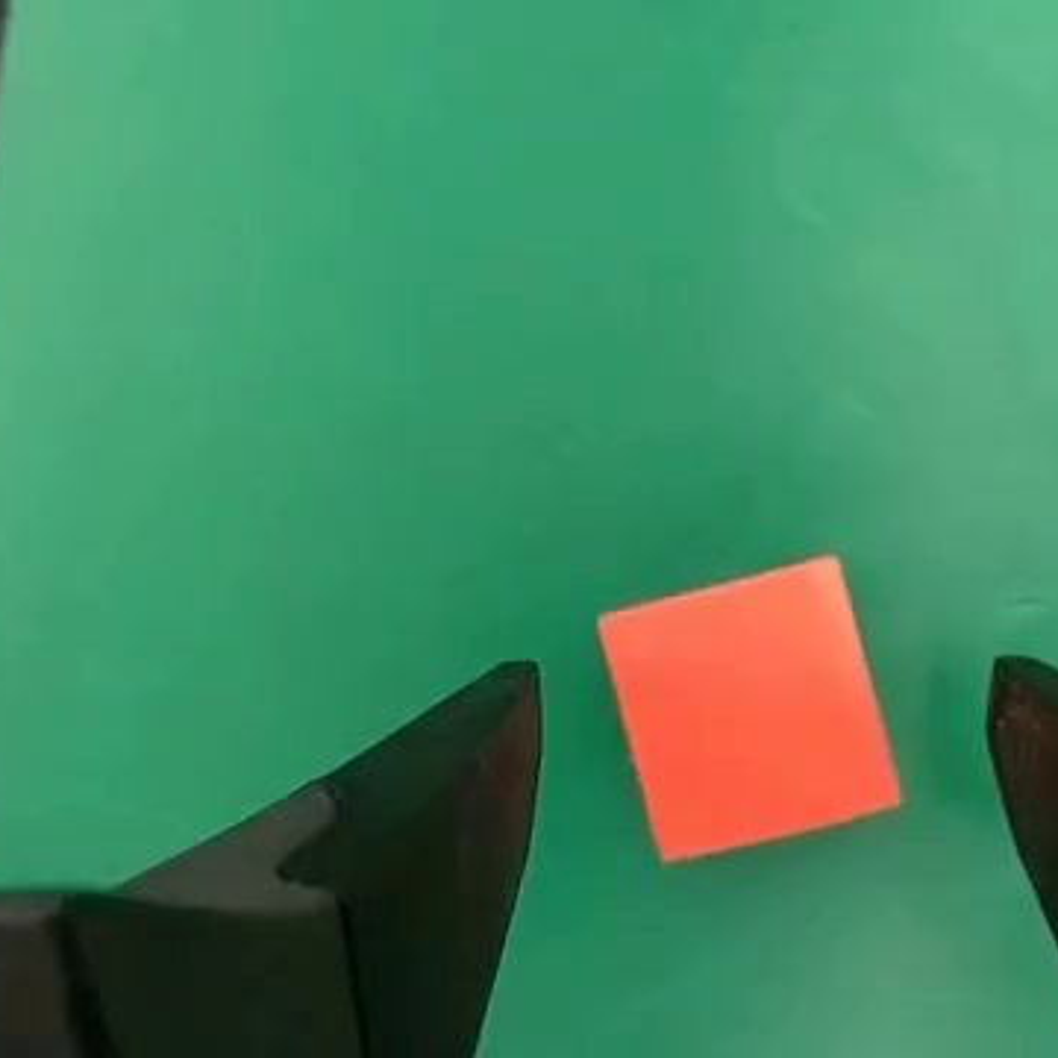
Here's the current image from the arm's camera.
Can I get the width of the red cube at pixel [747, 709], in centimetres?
3.0 centimetres

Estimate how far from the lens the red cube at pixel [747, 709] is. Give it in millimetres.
113 millimetres

